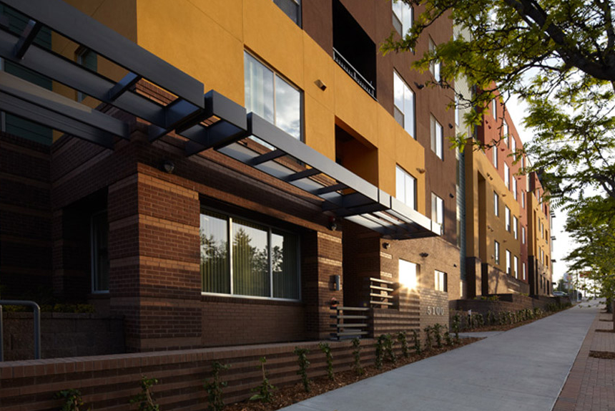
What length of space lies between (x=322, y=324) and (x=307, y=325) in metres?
0.41

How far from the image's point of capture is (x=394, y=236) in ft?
50.1

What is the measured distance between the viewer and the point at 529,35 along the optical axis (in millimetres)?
5471

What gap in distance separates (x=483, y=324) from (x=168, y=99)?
2198 centimetres

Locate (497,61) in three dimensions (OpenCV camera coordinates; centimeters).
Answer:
(250, -189, 633)

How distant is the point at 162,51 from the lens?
7.99m

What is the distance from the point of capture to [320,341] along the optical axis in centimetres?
1087

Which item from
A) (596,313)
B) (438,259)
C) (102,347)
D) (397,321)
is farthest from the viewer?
(596,313)

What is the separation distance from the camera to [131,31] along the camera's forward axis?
765 cm

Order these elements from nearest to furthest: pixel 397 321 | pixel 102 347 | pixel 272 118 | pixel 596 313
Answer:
pixel 102 347 → pixel 272 118 → pixel 397 321 → pixel 596 313

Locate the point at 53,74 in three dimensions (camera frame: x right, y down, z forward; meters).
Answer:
(-3.15, -1.62, 5.96)

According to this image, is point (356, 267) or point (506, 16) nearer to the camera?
point (506, 16)

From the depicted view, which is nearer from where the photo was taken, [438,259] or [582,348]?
[582,348]

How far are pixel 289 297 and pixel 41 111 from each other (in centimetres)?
689

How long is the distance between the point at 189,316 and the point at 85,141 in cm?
384

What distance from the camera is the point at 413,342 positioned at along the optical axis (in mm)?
14266

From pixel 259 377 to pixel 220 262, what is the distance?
9.14 feet

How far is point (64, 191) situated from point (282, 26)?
599 cm

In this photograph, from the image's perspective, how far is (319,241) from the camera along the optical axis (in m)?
12.3

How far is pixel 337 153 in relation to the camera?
16.0 meters

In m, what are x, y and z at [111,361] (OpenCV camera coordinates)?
(-2.27, 1.80, 5.53)

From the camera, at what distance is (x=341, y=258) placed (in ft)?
43.1

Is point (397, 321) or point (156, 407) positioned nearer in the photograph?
point (156, 407)
